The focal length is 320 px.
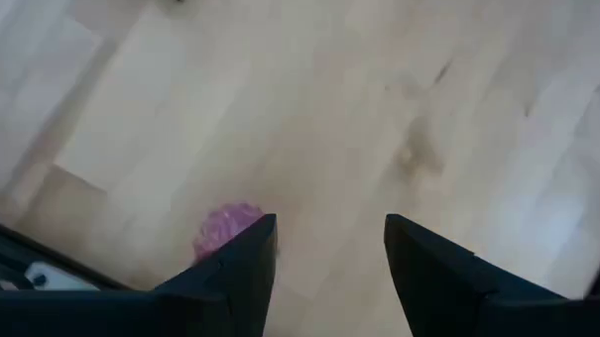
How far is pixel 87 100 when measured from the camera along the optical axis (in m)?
0.248

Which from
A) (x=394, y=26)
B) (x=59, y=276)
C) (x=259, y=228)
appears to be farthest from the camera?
(x=394, y=26)

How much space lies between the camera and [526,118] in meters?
0.293

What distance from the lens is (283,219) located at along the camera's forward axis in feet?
0.894

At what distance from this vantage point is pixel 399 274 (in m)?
0.094

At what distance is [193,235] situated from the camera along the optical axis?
0.264m

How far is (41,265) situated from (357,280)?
0.248 m

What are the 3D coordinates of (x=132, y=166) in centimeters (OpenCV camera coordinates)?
(-13.4, -0.2, 25.5)

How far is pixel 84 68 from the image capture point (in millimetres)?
247

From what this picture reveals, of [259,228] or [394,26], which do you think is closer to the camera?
[259,228]

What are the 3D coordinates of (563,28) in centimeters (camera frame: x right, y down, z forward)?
(24.1, -12.9, 29.2)

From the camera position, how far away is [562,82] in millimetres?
295

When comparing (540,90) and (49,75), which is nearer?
(49,75)

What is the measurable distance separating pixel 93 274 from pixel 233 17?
0.233m

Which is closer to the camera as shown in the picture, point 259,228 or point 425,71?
point 259,228

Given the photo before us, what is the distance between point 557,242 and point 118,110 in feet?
1.351

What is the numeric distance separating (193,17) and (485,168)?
0.927 feet

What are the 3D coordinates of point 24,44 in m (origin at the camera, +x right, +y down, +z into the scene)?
(-0.208, -0.094, 0.241)

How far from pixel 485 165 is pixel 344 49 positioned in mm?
165

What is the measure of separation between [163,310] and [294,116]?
0.241 meters

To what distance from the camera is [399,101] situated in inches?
10.94

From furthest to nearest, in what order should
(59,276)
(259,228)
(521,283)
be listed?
1. (59,276)
2. (259,228)
3. (521,283)

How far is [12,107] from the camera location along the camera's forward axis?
242 mm
